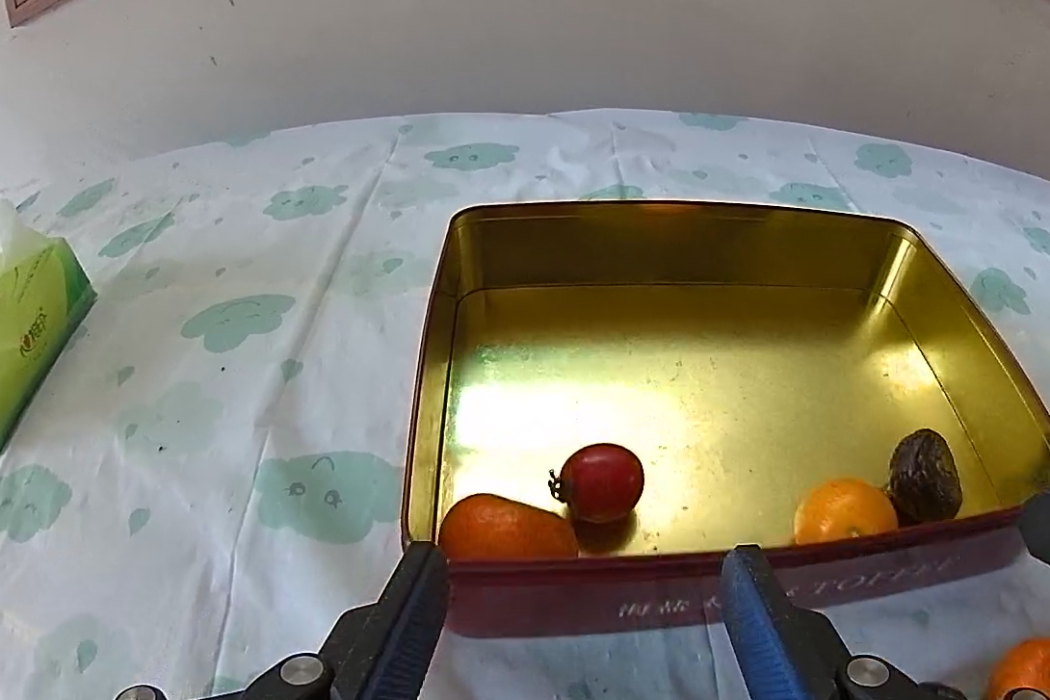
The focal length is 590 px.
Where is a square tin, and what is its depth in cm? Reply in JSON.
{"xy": [773, 231], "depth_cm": 27.7}
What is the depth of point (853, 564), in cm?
15.6
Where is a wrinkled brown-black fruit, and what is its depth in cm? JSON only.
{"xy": [924, 477], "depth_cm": 19.3}
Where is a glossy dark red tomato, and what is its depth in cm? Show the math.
Location: (601, 481)
Edges: (571, 454), (629, 512)
Apparent span = sqrt((629 - 571)^2 + (512 - 454)^2) = 82 px
True span ≈ 2.8 cm
Depth = focal length * true span / apparent span = 590 * 2.8 / 82 = 20.1 cm
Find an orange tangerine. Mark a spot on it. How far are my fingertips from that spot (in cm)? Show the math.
Where the fingertips would meet: pixel (581, 555), depth ≈ 13.1 cm
Orange tangerine: pixel (508, 530), depth ≈ 16.2 cm
Ahead = object depth - fingertip depth = 16.2 - 13.1 = 3.1 cm
Right of the fingertips ≈ -2.1 cm
Down from the fingertips ≈ 0.1 cm
Straight-line distance = sqrt(ahead^2 + right^2 + down^2) = sqrt(3.1^2 + (-2.1)^2 + 0.1^2) = 3.7 cm
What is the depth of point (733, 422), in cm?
24.3
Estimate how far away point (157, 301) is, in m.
0.292
